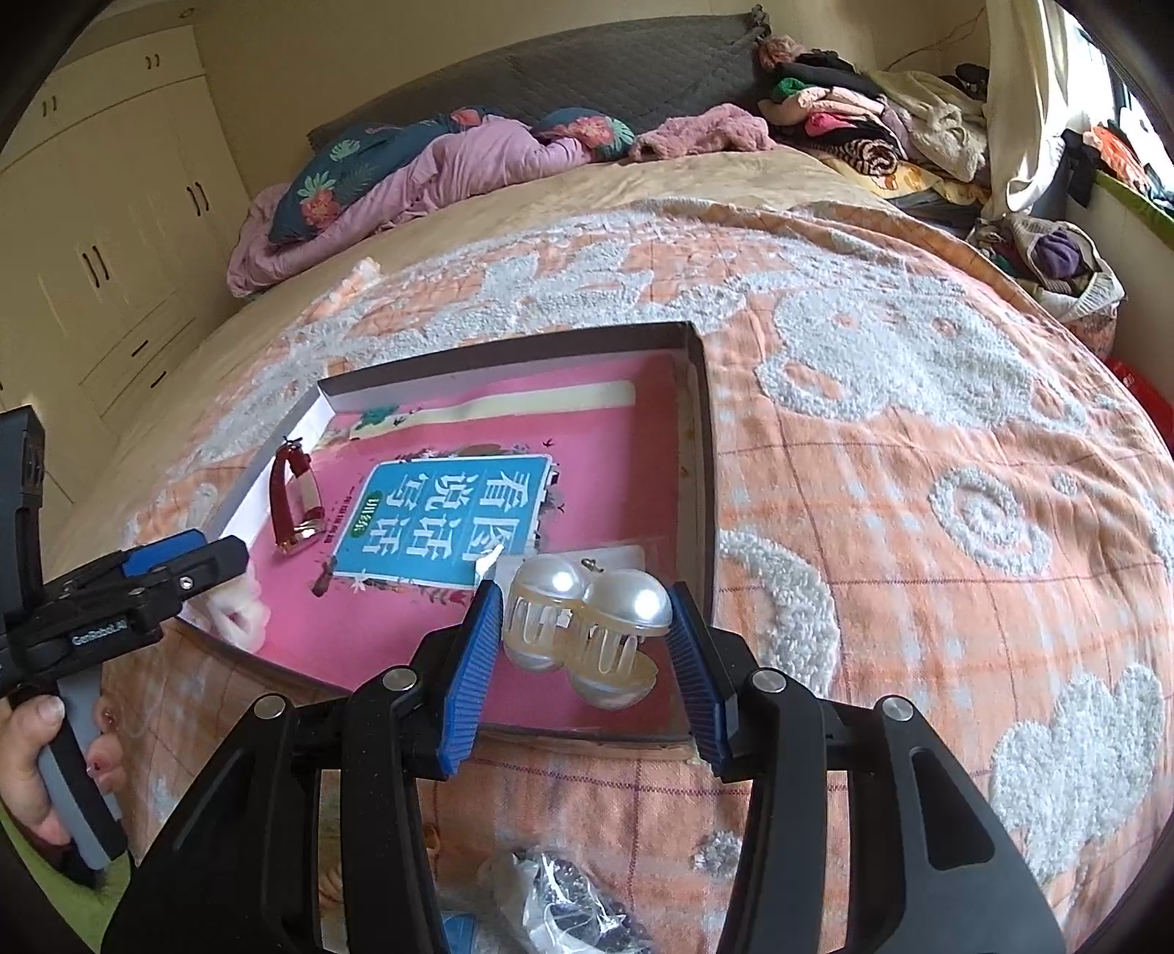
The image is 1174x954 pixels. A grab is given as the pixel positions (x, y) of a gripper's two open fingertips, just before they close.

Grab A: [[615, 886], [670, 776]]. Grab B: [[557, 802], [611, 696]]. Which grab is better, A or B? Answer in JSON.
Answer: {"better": "B", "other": "finger_hits_object"}

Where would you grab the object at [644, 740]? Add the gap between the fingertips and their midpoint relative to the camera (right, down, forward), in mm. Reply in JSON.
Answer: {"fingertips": [[593, 787], [601, 713]], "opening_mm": 27, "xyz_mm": [5, 90, 132]}

